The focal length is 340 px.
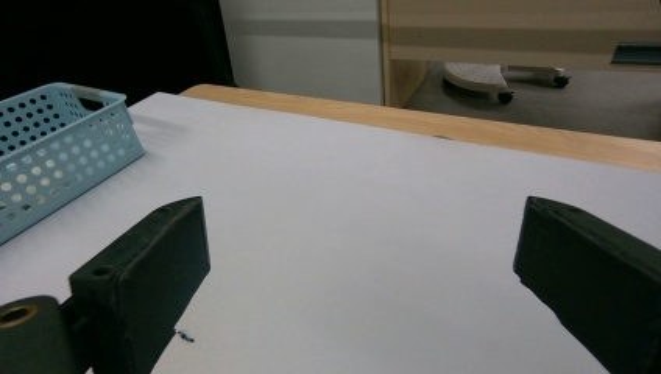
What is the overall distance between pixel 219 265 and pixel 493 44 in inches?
52.31

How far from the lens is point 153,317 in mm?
67

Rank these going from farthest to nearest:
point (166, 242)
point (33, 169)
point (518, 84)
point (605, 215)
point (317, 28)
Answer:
point (518, 84), point (317, 28), point (33, 169), point (605, 215), point (166, 242)

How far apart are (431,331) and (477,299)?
0.043 meters

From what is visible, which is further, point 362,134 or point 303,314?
point 362,134

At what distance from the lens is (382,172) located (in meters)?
0.373

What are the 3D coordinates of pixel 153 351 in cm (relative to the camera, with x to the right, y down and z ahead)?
(-3.5, 3.3, 6.6)

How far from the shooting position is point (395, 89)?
160.7cm

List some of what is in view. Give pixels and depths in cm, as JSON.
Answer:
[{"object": "basket", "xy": [55, 148], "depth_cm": 37.9}]

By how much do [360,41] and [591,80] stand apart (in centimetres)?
121.3

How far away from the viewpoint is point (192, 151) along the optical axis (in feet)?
1.531

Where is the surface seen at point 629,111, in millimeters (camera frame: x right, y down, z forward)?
(1272, -320, 1430)

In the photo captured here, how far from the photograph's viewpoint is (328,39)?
4.976 feet

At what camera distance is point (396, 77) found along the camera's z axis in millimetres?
1580

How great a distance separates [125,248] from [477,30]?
1.448m

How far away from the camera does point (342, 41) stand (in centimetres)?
149.3

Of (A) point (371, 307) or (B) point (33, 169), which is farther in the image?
(B) point (33, 169)

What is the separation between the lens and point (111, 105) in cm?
41.8
